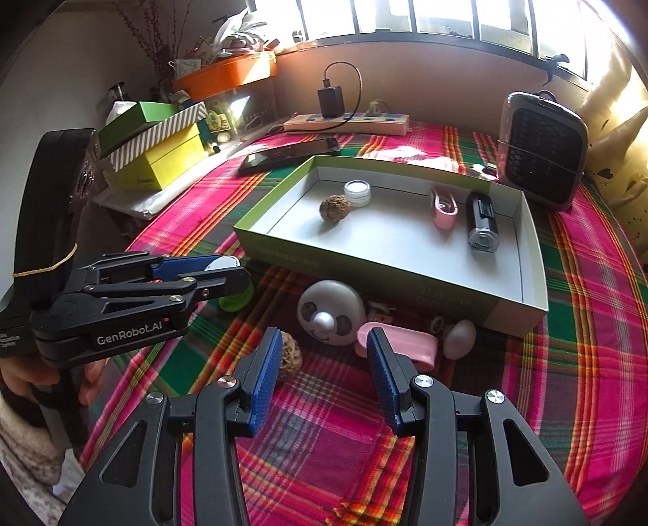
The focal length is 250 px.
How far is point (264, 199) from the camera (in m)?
0.221
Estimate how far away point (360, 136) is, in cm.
39.8
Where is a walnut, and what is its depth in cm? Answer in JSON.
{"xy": [334, 208], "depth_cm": 22.0}
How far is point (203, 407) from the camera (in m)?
0.063
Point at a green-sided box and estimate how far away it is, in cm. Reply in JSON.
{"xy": [390, 251], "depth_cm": 20.3}
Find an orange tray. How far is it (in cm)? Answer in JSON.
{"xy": [235, 72], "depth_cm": 39.8}
